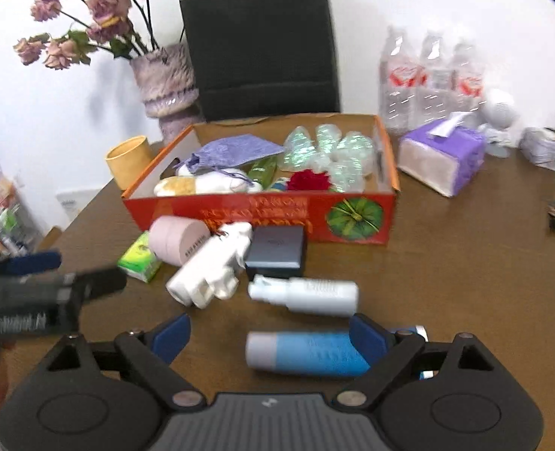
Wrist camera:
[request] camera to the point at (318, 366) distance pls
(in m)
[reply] 0.184 metres
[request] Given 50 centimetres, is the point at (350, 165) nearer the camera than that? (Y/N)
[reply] Y
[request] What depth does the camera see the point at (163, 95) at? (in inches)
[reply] 18.7 inches
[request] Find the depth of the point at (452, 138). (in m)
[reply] 0.319 metres
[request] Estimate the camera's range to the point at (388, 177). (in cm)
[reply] 27.9 centimetres
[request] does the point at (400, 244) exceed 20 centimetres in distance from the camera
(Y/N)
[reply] Y
